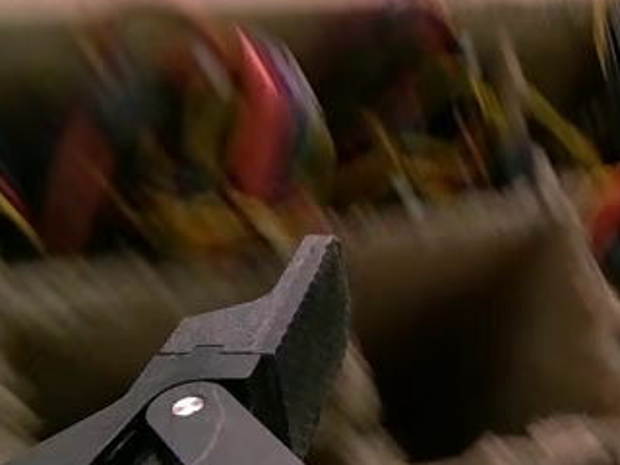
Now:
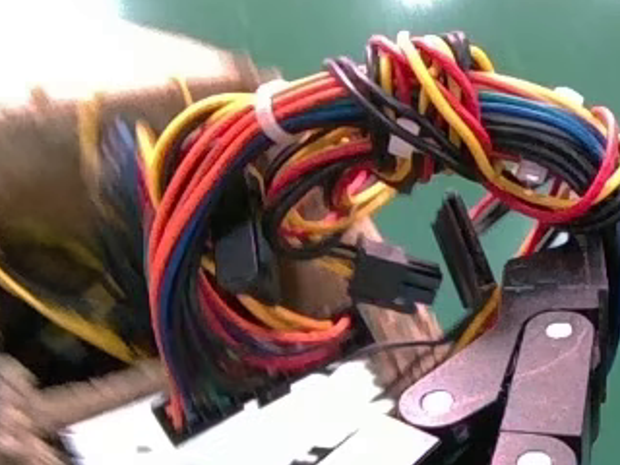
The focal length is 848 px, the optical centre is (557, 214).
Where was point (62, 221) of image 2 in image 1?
[563, 79]
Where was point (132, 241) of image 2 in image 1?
out of view
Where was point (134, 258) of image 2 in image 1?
out of view
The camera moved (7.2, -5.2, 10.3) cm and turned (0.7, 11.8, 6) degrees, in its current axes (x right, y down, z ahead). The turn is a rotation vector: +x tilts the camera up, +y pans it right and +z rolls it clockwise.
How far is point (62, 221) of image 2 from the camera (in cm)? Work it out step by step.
Match in image 1: (563, 79)
Lens distortion: small
With the camera's turn undone = (563, 79) rotated by (-0.7, -11.8, -6) degrees = (373, 96)
Disparity in x = 373 - 62 = 311 px
Pixels from centre = 373 - 557 = -184 px
Depth = (focal length × move right - pixels from centre × move ahead) / disparity = (848 × 7.2 - (-184) × 10.3) / 311 = (6105.6 - (-1895.2)) / 311 = 8000.8 / 311 = 25.7 cm
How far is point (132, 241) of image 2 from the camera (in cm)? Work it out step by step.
Match in image 1: out of view, so can't triangulate
Estimated depth ≈ 23.4 cm
